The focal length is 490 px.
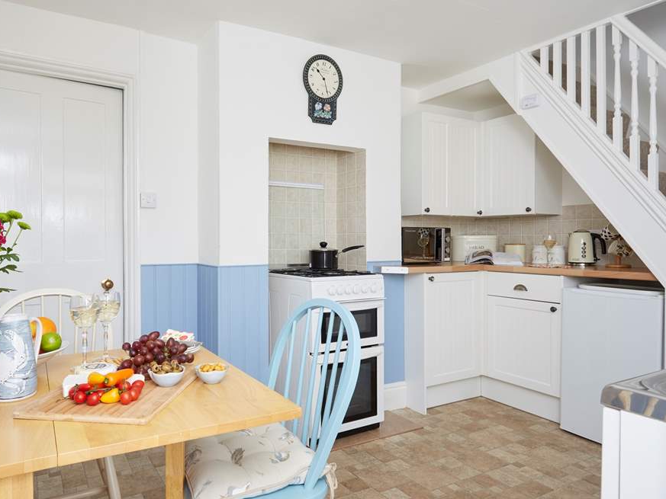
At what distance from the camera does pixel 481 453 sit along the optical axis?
2.75m

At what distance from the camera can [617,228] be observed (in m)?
2.88

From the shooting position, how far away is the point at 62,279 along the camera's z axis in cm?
286

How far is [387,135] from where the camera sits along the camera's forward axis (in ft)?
11.7

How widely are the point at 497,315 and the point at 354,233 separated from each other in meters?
1.17

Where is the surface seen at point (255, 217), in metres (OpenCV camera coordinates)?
(-0.48, -0.20, 3.04)

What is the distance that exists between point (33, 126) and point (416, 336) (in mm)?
2753

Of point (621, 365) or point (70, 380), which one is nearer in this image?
point (70, 380)

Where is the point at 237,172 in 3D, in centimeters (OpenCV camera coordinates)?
(-58, -47, 296)

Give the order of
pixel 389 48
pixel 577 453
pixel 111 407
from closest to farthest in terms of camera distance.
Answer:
pixel 111 407 → pixel 577 453 → pixel 389 48

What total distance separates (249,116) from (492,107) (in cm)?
244

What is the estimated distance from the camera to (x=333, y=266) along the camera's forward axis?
11.0 ft

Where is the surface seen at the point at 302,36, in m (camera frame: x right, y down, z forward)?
(-0.20, -1.37, 3.15)

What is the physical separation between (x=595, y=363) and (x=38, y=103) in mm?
3553

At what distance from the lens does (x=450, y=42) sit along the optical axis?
129 inches

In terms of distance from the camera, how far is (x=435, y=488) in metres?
2.36

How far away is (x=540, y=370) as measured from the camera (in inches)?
128

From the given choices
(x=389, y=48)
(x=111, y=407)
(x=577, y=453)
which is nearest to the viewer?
(x=111, y=407)

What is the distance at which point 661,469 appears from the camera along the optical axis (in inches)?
25.8

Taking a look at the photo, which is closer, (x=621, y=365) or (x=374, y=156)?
(x=621, y=365)

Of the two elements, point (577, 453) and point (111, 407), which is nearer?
point (111, 407)

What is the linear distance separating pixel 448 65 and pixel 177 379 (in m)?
3.21

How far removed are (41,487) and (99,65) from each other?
7.52ft
